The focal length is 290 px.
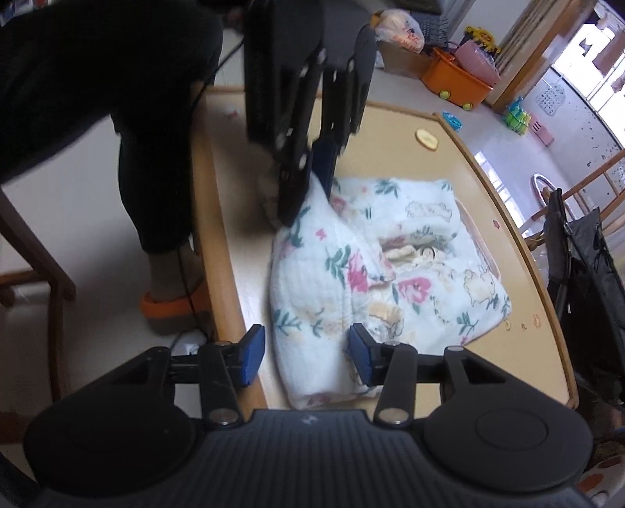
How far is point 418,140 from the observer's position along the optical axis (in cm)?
36.1

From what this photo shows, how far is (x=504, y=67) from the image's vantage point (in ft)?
5.630

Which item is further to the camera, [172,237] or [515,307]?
[172,237]

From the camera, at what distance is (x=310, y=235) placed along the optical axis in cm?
17.8

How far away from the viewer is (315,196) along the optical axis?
0.187m

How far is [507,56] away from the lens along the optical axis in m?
1.621

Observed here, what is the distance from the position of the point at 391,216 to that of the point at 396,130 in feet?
0.661

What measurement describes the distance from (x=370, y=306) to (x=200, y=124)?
0.222 m

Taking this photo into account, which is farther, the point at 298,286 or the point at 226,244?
the point at 226,244

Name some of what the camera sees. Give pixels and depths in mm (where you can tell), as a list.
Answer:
- wooden chair (34, 274)
- orange toy bin (457, 82): 1551 mm
- dark stroller (586, 281)

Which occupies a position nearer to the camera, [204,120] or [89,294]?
[204,120]

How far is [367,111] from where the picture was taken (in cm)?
35.6

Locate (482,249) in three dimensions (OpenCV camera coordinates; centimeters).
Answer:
(20.1, -1.4, 29.0)

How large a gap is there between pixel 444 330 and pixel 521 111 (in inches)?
121.76

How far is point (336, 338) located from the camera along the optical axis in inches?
6.38

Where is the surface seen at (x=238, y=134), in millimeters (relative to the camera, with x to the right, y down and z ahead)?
(-67, -122, 253)

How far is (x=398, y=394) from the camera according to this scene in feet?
0.215

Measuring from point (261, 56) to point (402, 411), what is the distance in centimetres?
14.1
